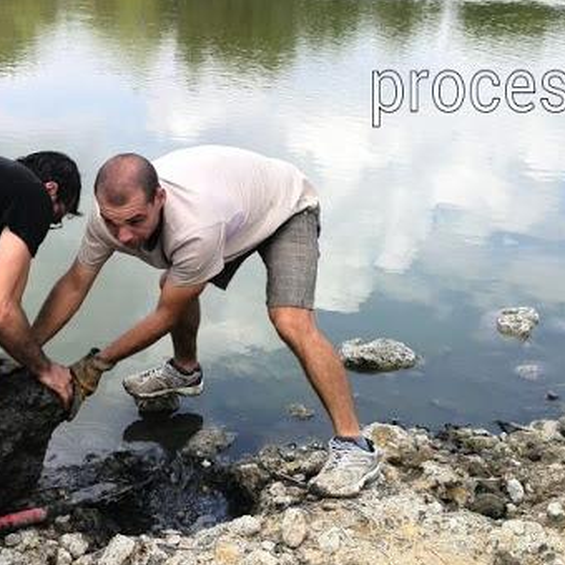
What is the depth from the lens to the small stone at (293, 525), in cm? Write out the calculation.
Edges: (293, 507), (293, 548)
Physical span across the view ≈ 17.1 cm
Apparent span = 548 − 507 = 41 px
Focal length ≈ 860 px
Depth = focal length × physical span / apparent span = 860 × 17.1 / 41 = 358.7 cm
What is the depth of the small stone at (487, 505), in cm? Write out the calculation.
Edges: (472, 499), (507, 511)
Physical span across the view ≈ 16.4 cm
Apparent span = √((507 − 472)² + (511 − 499)²) = 37 px
Depth = focal length × physical span / apparent span = 860 × 16.4 / 37 = 381.2 cm
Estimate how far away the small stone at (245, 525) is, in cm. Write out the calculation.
Edges: (228, 523), (261, 523)
Physical span across the view ≈ 14.3 cm
Apparent span = 261 − 228 = 33 px
Depth = focal length × physical span / apparent span = 860 × 14.3 / 33 = 372.7 cm
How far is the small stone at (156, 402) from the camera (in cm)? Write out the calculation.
Edges: (136, 406), (179, 403)
Physical span across the view ≈ 25.3 cm
Apparent span = √((179 − 136)² + (406 − 403)²) = 43 px
Depth = focal length × physical span / apparent span = 860 × 25.3 / 43 = 506.0 cm
